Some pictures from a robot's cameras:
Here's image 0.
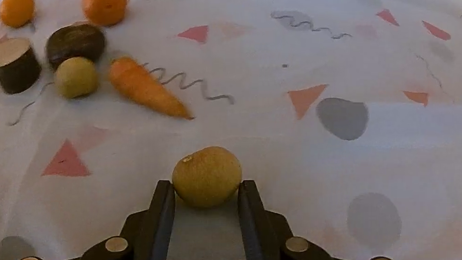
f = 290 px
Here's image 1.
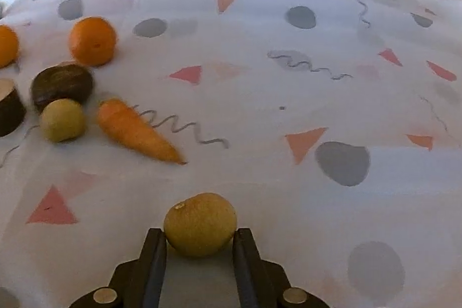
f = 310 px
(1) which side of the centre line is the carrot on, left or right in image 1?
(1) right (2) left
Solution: (2)
